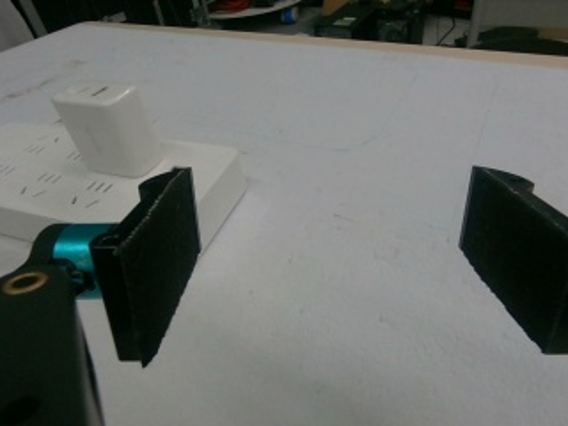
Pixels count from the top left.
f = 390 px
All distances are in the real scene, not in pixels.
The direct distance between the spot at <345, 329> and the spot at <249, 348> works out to 0.045 m.
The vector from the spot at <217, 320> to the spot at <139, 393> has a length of 0.045 m.
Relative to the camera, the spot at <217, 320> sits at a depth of 0.190 m.
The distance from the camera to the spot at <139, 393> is 0.169 m.
